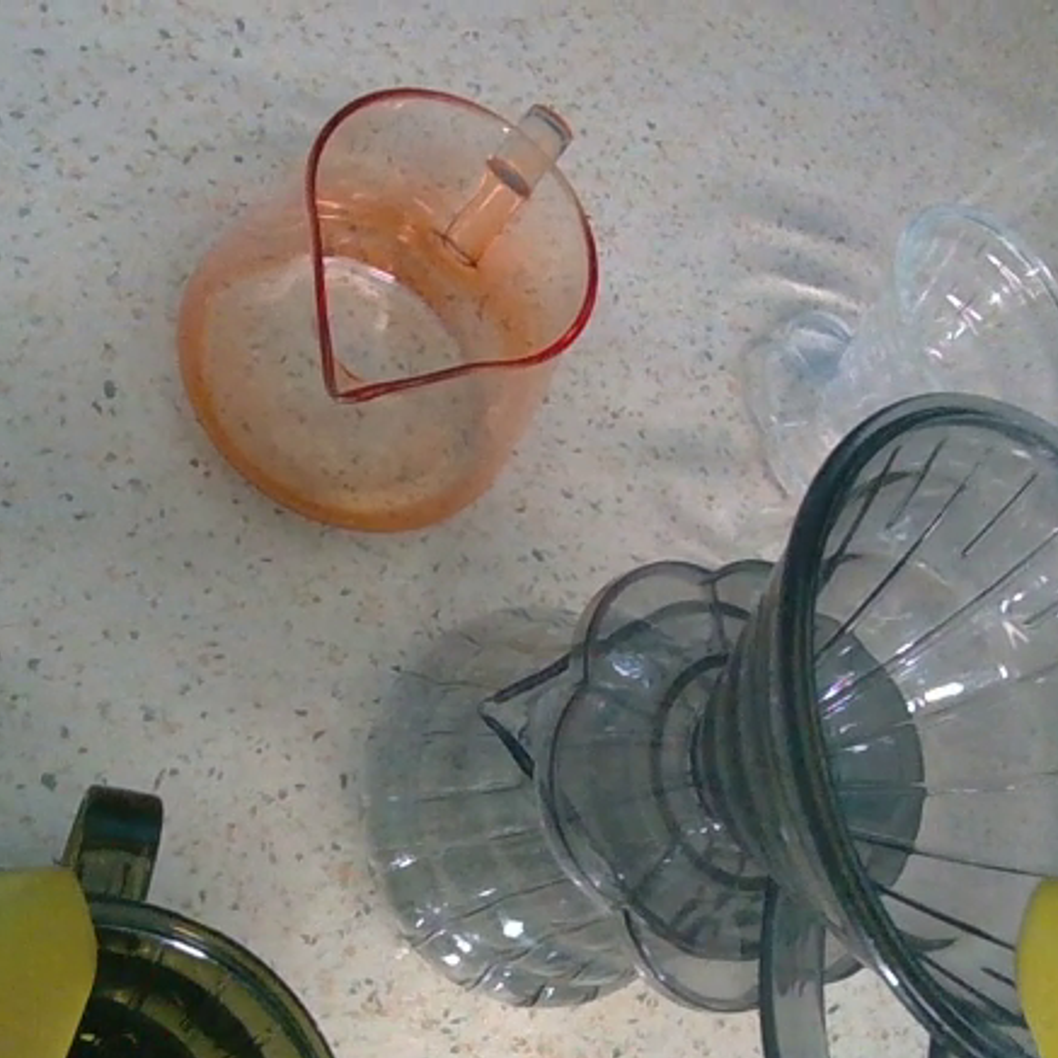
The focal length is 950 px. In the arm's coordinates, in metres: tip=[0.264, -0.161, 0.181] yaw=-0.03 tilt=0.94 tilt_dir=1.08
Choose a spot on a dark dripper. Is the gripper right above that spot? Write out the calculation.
Dark dripper: at (187, 1054)
Where the gripper would land: (197, 911)
Offset right in the picture ≈ -0.010 m
Offset up in the picture ≈ -0.025 m
Picture right, in the arm's axes = (cos(yaw), sin(yaw)) = (cos(-0.03), sin(-0.03)) = (1.000, -0.030)
Picture up, in the arm's axes = (-sin(yaw), cos(yaw)) = (0.030, 1.000)
Move = offset right · picture right + offset up · picture up = -0.010 · (1.000, -0.030) + (-0.025) · (0.030, 1.000) = (-0.011, -0.025) m
Target = tip + move = (0.264, -0.161) + (-0.011, -0.025) = (0.253, -0.186) m
Length of the move = √((-0.011)² + (-0.025)²) = 0.027 m
Lined up (within 0.02 m)? 0.027 ≥ 0.02, so no
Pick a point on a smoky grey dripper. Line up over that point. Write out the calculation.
Smoky grey dripper: at (998, 727)
Where the gripper would land: (197, 911)
Offset right in the picture ≈ 0.123 m
Offset up in the picture ≈ 0.037 m
Picture right, in the arm's axes = (cos(yaw), sin(yaw)) = (cos(-0.03), sin(-0.03)) = (1.000, -0.030)
Picture up, in the arm's axes = (-sin(yaw), cos(yaw)) = (0.030, 1.000)
Move = offset right · picture right + offset up · picture up = 0.123 · (1.000, -0.030) + 0.037 · (0.030, 1.000) = (0.124, 0.033) m
Target = tip + move = (0.264, -0.161) + (0.124, 0.033) = (0.388, -0.128) m
Length of the move = √(0.124² + 0.033²) = 0.128 m
Lined up before the move (within 0.02 m)? 0.128 ≥ 0.02, so no
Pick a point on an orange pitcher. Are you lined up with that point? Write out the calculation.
Orange pitcher: at (393, 340)
Where the gripper would land: (197, 911)
Offset right in the picture ≈ 0.039 m
Offset up in the picture ≈ 0.175 m
Picture right, in the arm's axes = (cos(yaw), sin(yaw)) = (cos(-0.03), sin(-0.03)) = (1.000, -0.030)
Picture up, in the arm's axes = (-sin(yaw), cos(yaw)) = (0.030, 1.000)
Move = offset right · picture right + offset up · picture up = 0.039 · (1.000, -0.030) + 0.175 · (0.030, 1.000) = (0.044, 0.174) m
Target = tip + move = (0.264, -0.161) + (0.044, 0.174) = (0.308, 0.013) m
Length of the move = √(0.044² + 0.174²) = 0.179 m
Lined up (within 0.02 m)? 0.179 ≥ 0.02, so no
